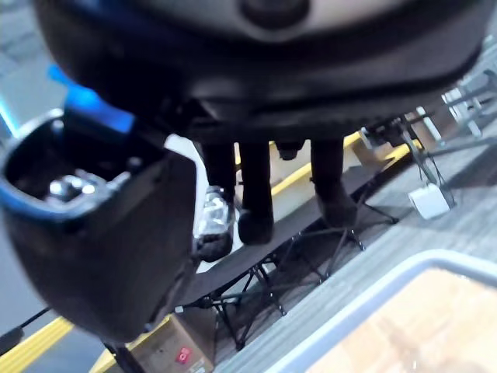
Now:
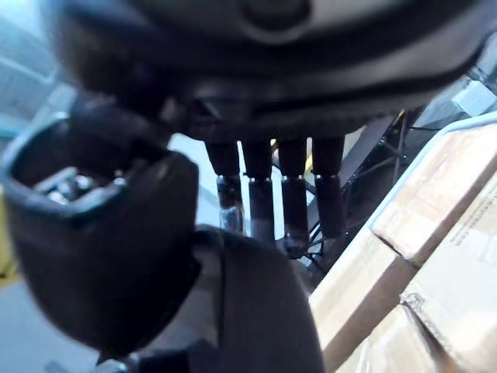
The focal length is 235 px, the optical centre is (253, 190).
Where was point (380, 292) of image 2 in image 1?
out of view
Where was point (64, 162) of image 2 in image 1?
moved
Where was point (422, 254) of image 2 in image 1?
out of view
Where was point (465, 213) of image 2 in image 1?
out of view
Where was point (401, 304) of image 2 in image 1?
out of view
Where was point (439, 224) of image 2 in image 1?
out of view
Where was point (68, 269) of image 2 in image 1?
on the gripper
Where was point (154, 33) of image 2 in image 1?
on the gripper
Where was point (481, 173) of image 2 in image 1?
out of view
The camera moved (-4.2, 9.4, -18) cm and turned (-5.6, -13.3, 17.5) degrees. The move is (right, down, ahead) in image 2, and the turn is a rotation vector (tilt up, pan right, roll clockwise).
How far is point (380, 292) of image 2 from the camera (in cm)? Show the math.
In image 1: out of view, so can't triangulate
Depth ≈ 30.1 cm
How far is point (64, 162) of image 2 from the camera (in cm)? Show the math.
In image 1: it moved, so can't triangulate
Depth ≈ 5.2 cm
